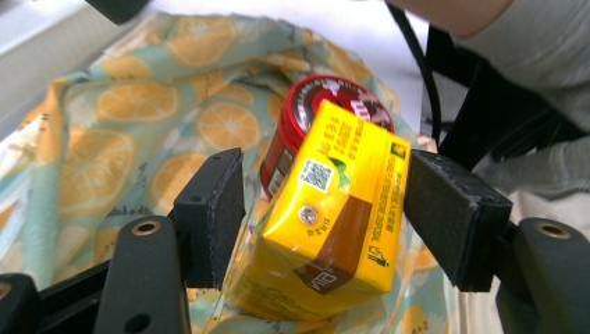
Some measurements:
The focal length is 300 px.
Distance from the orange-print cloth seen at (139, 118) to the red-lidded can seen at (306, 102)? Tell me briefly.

Just about 3.6 inches.

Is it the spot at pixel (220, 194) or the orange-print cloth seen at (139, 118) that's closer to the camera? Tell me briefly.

The spot at pixel (220, 194) is nearer the lens.

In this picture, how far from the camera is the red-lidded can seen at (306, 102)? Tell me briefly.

About 6.5 inches from the camera.

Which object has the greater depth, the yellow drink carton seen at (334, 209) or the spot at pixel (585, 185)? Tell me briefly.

The spot at pixel (585, 185) is the farther one.

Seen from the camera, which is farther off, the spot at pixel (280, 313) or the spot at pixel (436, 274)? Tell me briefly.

The spot at pixel (436, 274) lies farther out.

